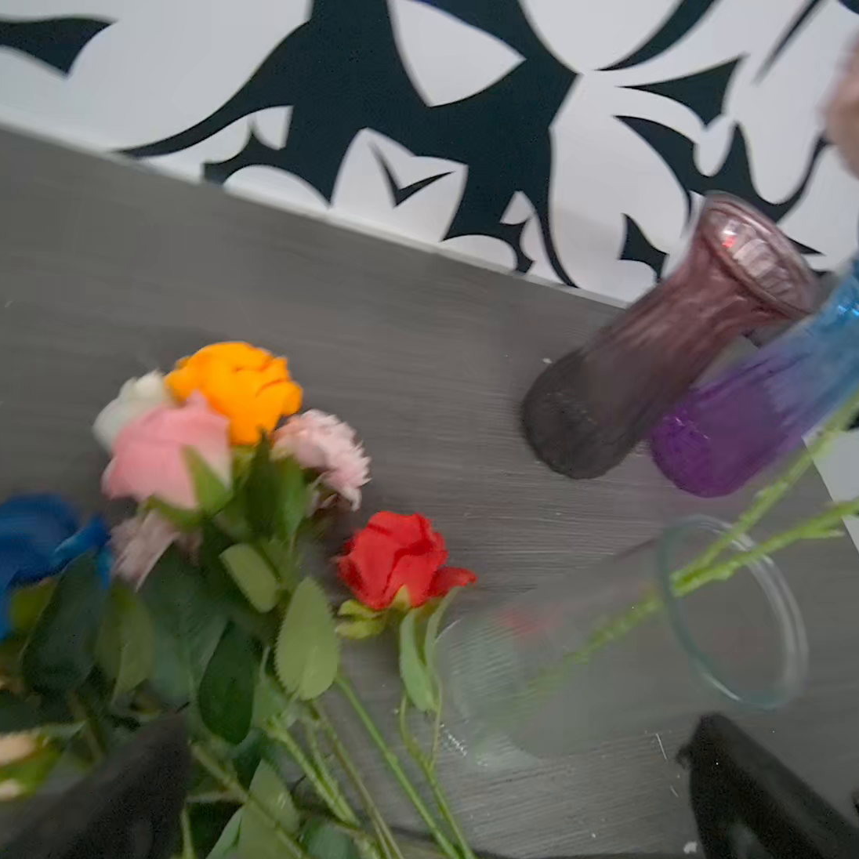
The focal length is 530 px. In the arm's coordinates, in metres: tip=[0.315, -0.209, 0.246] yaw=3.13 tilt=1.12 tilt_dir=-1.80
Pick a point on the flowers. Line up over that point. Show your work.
Flowers: pixel (230, 586)
Where the gripper would land: (251, 813)
Gap right in the picture ≈ -0.031 m
Gap up in the picture ≈ 0.089 m
Picture right, in the arm's axes = (cos(yaw), sin(yaw)) = (cos(3.13), sin(3.13)) = (-1.000, 0.012)
Picture up, in the arm's axes = (-sin(yaw), cos(yaw)) = (-0.012, -1.000)
Move = gap right · picture right + gap up · picture up = -0.031 · (-1.000, 0.012) + 0.089 · (-0.012, -1.000) = (0.030, -0.089) m
New position = tip + move = (0.315, -0.209) + (0.030, -0.089) = (0.345, -0.298) m
Length of the move = √(0.030² + (-0.089)²) = 0.094 m
Lined up to begin with (within 0.02 m)? 0.094 ≥ 0.02, so no
